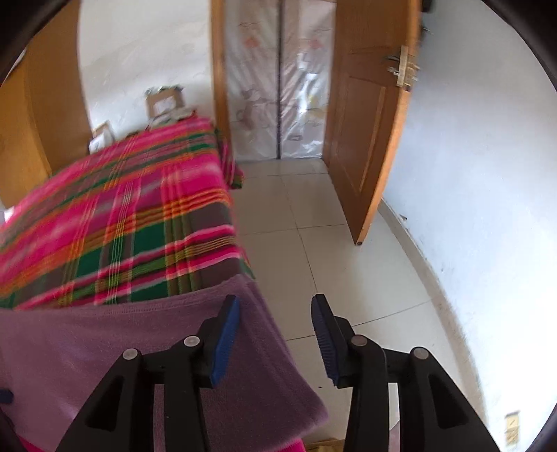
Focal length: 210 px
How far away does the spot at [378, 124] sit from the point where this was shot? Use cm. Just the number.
73.2
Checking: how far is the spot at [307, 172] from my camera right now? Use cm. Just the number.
163.9
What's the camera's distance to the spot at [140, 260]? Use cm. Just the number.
15.9
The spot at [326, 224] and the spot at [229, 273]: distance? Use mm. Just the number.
1129
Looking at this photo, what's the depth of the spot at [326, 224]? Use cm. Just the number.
122.6
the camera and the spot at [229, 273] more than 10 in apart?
no
